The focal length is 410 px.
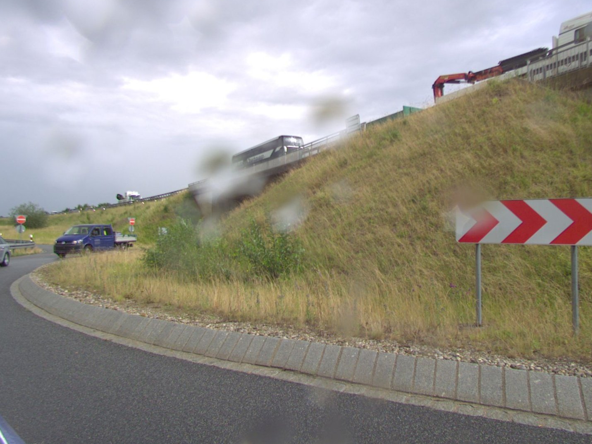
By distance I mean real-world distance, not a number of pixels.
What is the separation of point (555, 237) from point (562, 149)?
6840 millimetres

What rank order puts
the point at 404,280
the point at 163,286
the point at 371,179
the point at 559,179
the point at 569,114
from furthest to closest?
the point at 371,179 → the point at 569,114 → the point at 163,286 → the point at 559,179 → the point at 404,280

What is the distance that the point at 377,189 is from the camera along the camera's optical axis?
12.5 metres

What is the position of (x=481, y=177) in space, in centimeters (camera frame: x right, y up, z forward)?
(449, 104, 973)

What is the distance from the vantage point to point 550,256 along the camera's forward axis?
6.81m

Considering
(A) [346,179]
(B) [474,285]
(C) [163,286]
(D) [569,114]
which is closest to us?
(B) [474,285]

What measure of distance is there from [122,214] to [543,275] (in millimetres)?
81962

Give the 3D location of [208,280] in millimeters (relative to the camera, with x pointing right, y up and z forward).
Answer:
(-2148, -1404, 10418)

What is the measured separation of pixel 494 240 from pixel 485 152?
6.84 metres

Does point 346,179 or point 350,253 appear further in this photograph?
point 346,179

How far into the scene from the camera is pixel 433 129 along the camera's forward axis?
1432 centimetres

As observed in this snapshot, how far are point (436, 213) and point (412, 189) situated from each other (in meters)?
1.67

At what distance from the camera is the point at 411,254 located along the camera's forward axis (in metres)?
8.26

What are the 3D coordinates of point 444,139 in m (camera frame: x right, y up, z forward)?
(4.76, 2.54, 12.88)

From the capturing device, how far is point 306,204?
15129 millimetres

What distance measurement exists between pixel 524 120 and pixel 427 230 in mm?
5373

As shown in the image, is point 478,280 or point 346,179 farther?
point 346,179

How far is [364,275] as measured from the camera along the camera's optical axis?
8136 millimetres

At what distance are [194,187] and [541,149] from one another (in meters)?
50.8

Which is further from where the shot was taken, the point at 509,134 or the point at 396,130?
the point at 396,130

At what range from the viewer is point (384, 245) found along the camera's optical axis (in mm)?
9037

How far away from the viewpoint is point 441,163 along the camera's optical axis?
1144 centimetres

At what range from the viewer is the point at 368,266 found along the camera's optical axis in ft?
27.5
